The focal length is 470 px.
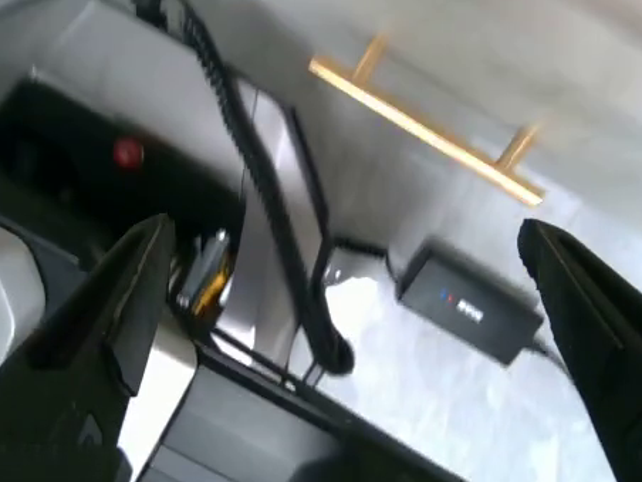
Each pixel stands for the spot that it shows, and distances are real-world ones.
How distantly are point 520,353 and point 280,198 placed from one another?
1.779ft

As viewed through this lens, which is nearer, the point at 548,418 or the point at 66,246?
the point at 66,246

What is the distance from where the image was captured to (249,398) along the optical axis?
0.948ft

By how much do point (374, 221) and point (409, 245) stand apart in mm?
69

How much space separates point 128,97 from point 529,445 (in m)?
0.849

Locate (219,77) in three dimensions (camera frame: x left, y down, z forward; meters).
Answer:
(0.094, -0.151, 0.427)

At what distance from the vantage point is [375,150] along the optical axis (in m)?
0.700

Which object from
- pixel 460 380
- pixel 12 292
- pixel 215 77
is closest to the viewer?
pixel 12 292

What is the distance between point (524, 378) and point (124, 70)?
757 mm

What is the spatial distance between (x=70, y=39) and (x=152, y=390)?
363mm

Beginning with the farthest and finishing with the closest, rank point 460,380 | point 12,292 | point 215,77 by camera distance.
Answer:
point 460,380
point 215,77
point 12,292

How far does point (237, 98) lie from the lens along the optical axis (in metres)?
0.439

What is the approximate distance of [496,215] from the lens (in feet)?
2.318

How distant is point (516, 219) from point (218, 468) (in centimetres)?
57.6

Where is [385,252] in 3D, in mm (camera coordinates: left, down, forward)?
(-103, 19, 749)

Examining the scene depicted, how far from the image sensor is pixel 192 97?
0.450 m

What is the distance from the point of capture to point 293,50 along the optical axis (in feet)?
2.244

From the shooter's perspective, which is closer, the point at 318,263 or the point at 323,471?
the point at 323,471

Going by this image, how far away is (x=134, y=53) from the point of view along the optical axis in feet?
1.460

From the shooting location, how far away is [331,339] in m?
0.536

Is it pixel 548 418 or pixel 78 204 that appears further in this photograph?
pixel 548 418

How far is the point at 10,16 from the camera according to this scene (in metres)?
0.447

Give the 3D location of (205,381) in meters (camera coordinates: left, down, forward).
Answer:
(0.073, 0.088, 0.288)
